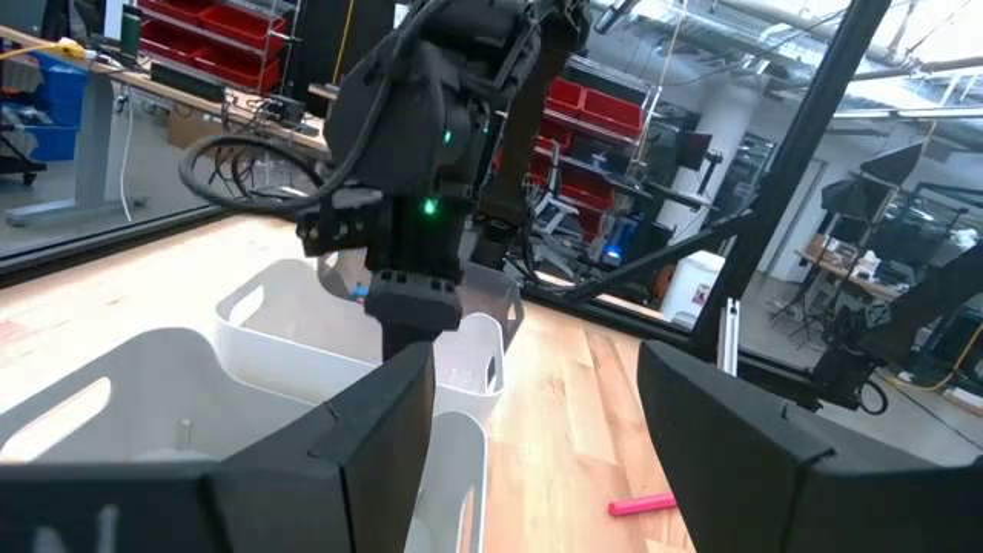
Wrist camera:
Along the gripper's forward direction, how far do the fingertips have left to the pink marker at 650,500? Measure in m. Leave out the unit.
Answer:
0.215
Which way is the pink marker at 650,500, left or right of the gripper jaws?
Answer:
right
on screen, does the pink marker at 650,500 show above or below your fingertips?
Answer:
below
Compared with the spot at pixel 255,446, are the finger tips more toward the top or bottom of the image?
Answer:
top
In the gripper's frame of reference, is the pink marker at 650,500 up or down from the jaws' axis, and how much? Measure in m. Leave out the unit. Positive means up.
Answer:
-0.243
